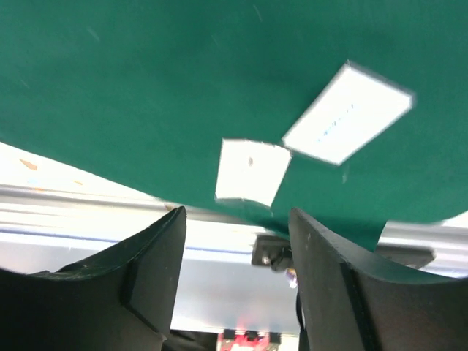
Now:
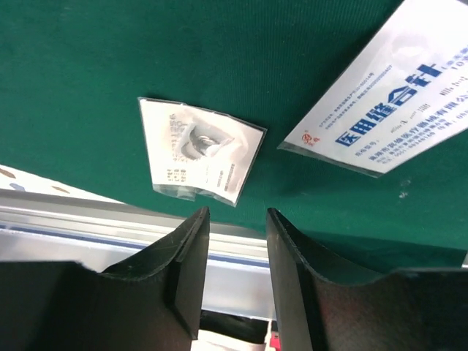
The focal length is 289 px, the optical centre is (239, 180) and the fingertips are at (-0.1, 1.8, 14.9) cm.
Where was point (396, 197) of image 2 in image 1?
[340, 180]
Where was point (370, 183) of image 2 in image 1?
[325, 171]
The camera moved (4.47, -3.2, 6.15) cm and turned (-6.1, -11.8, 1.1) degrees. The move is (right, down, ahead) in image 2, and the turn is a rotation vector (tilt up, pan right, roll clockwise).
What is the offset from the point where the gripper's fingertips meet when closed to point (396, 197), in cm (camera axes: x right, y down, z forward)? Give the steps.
In image 1: (340, 180)
Lens distortion: small
Corrected for the turn = (340, 180) rotated by (6.1, 11.8, -1.1) degrees = (414, 145)
Parallax in y = 145 - 197 = -52 px
Pixels from centre = 145 - 180 = -35 px
Depth = (focal length * move down - pixels from centre * move ahead) / parallax = (289 * (-3.2) - (-35) * 6.15) / (-52) = (-924.8 - (-215.25)) / (-52) = -709.55 / (-52) = 13.6 cm
Right of the camera = (x - centre x) * depth / focal length = (396 - 239) * 13.6 / 289 = 7.4 cm
Down from the camera = (y - centre y) * depth / focal length = (197 - 180) * 13.6 / 289 = 0.8 cm
From the fingertips = (right, down, depth) - fingertips = (7.4, 0.8, 13.6) - (-0.1, 1.8, 14.9) = (7.5, -1.0, -1.3) cm
Would closing now pinch that exact spot? no
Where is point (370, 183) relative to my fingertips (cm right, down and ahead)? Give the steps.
In image 1: (325, 171)
Lens distortion: small
Corrected for the turn = (325, 171) rotated by (6.1, 11.8, -1.1) degrees = (396, 135)
Parallax in y = 135 - 183 = -48 px
Pixels from centre = 135 - 180 = -45 px
Depth = (focal length * move down - pixels from centre * move ahead) / parallax = (289 * (-3.2) - (-45) * 6.15) / (-48) = (-924.8 - (-276.75)) / (-48) = -648.05 / (-48) = 13.5 cm
Right of the camera = (x - centre x) * depth / focal length = (370 - 239) * 13.5 / 289 = 6.1 cm
Down from the camera = (y - centre y) * depth / focal length = (183 - 180) * 13.5 / 289 = 0.1 cm
From the fingertips = (right, down, depth) - fingertips = (6.1, 0.1, 13.5) - (-0.1, 1.8, 14.9) = (6.2, -1.7, -1.4) cm
Would closing now pinch that exact spot? no
